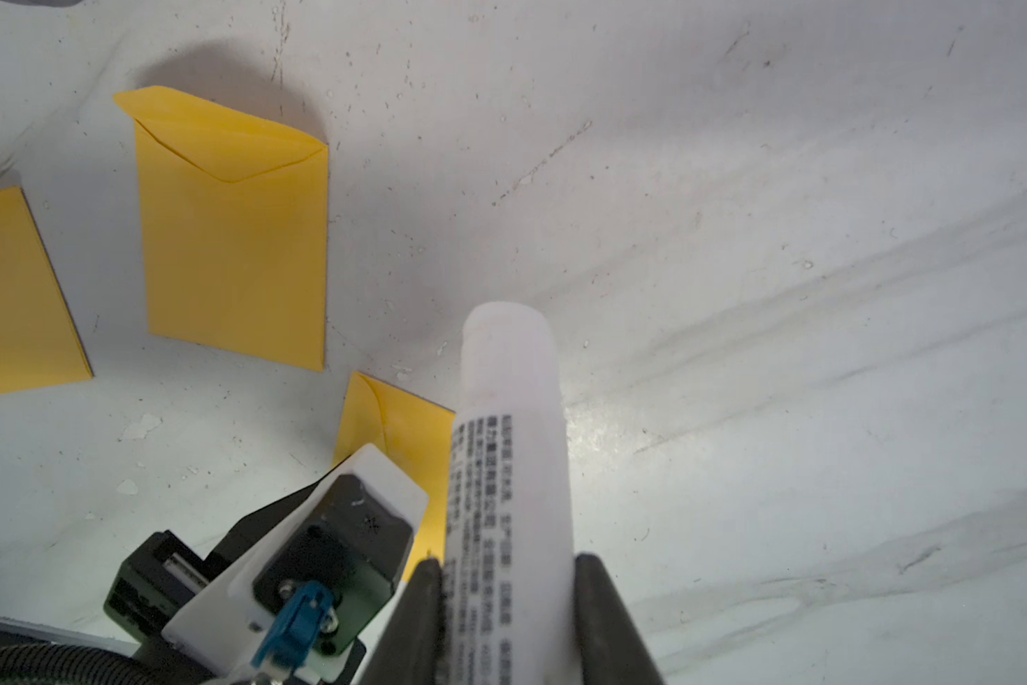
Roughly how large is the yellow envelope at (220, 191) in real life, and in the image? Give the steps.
Physical size: about 12.1 cm
Opposite edges: (219, 348), (221, 106)
Size in pixels = sqrt((221 - 219)^2 + (348 - 106)^2) = 242 px
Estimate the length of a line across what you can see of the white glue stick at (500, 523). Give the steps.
Physical size: about 2.2 cm
Opposite edges: (447, 523), (571, 523)
Size in pixels = 571 - 447 = 124 px
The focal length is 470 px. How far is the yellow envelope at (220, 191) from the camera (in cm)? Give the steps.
Depth = focal length * physical size / size in pixels = 470 * 12.1 / 242 = 23.5 cm
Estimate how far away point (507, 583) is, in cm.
7.6
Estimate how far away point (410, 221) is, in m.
0.23
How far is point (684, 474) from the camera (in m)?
0.23
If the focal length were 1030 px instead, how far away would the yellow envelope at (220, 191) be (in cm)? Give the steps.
Depth = focal length * physical size / size in pixels = 1030 * 12.1 / 242 = 51.5 cm
